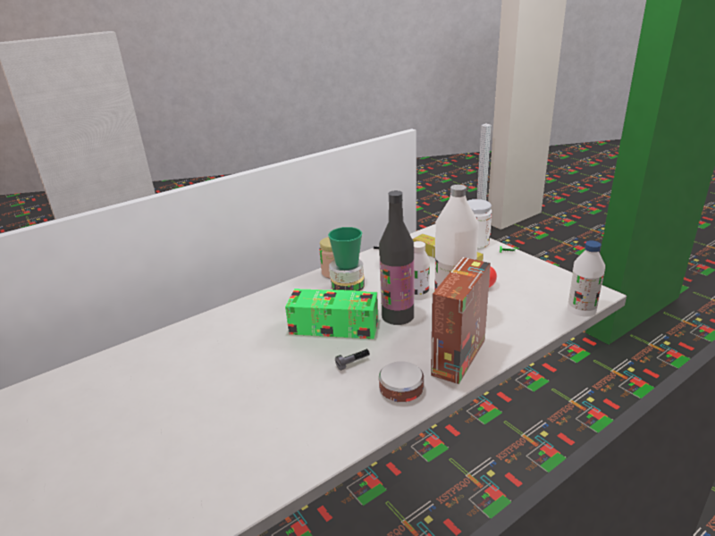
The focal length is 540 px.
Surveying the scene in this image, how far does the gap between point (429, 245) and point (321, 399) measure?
61.7 centimetres

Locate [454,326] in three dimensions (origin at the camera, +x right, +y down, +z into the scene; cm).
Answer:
(17.5, 10.6, 97.9)

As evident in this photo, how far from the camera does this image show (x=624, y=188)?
1.980 meters

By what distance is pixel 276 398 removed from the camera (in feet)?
3.373

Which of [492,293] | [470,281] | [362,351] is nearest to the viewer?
[470,281]

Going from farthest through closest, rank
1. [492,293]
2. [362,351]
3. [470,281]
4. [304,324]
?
[492,293], [304,324], [362,351], [470,281]

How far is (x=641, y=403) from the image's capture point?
0.796 metres

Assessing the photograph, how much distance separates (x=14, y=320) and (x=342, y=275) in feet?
2.440

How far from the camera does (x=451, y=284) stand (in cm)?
99.5

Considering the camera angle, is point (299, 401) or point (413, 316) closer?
point (299, 401)

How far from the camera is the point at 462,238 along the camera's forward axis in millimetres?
1095

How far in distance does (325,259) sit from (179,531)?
0.744 meters

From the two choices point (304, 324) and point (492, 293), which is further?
point (492, 293)

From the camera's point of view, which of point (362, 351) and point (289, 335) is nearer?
point (362, 351)

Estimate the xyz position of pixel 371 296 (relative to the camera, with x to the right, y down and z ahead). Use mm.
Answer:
(30, 62, 1191)

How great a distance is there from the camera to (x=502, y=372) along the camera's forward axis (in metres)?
1.064

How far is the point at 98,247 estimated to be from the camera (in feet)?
4.145

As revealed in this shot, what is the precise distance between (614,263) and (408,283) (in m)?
1.293

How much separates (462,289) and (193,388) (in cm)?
55.6

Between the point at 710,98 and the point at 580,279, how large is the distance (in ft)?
4.327

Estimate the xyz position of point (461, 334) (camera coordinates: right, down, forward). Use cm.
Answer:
(18.8, 12.0, 98.0)

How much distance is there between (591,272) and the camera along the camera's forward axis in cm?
115.7

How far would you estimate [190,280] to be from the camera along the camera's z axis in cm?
143.4
